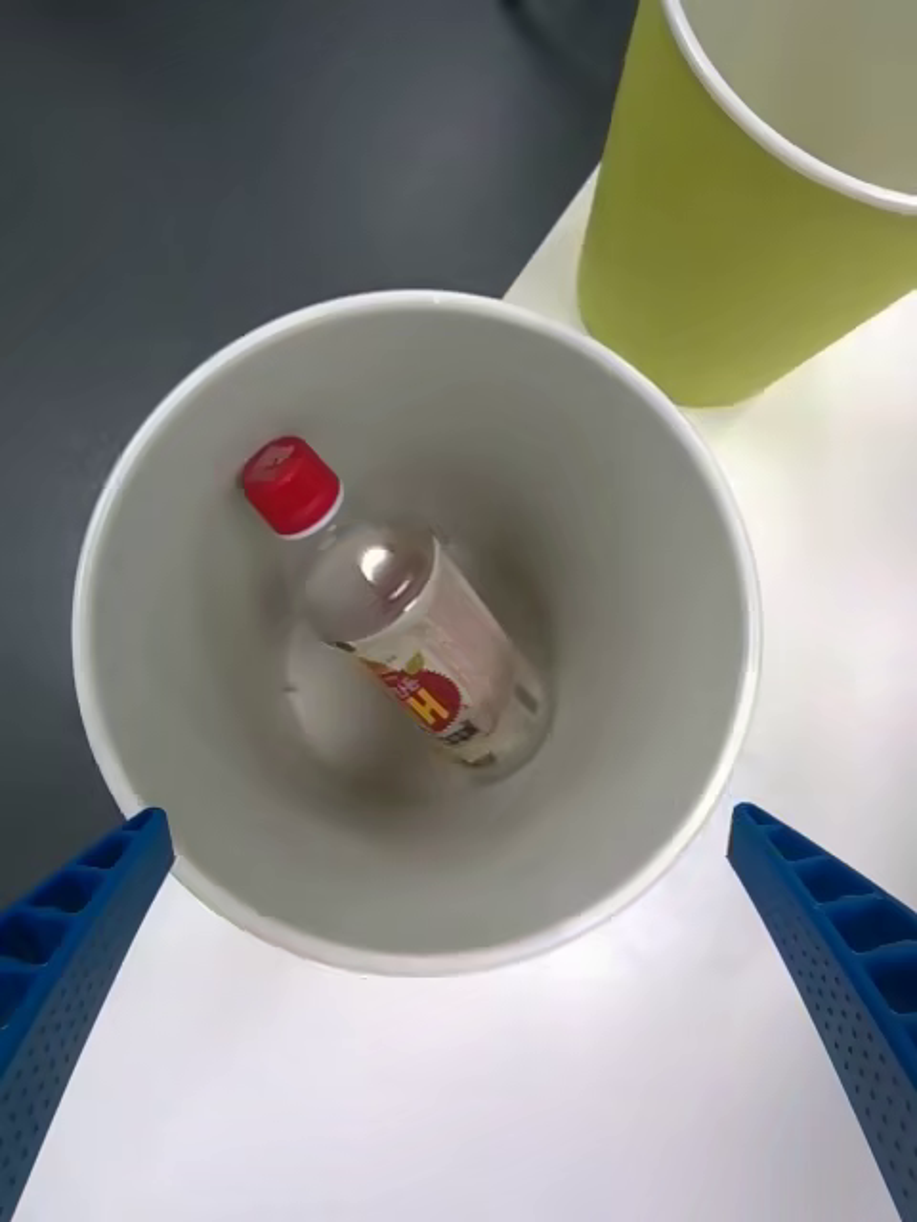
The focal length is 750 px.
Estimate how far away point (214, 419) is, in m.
0.24
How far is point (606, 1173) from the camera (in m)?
0.42
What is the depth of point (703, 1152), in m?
0.43
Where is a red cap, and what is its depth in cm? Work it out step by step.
Position in the image: (287, 485)
Endpoints: (260, 451), (321, 522)
Size in the image = √((321 - 260)² + (522 - 451)²) = 94 px
True size ≈ 3.4 cm
Distance = focal length · true size / size in the image = 750 · 3.4 / 94 = 27.1 cm
